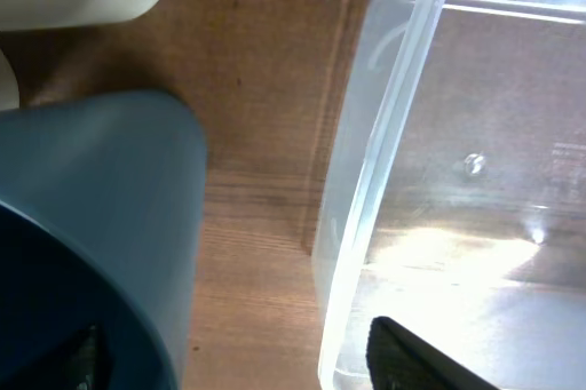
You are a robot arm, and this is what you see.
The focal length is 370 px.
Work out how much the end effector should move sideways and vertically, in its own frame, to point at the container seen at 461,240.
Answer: Move the gripper 14.3 cm right and 5.3 cm down.
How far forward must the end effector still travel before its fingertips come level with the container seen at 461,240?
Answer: Roughly 13.5 cm.
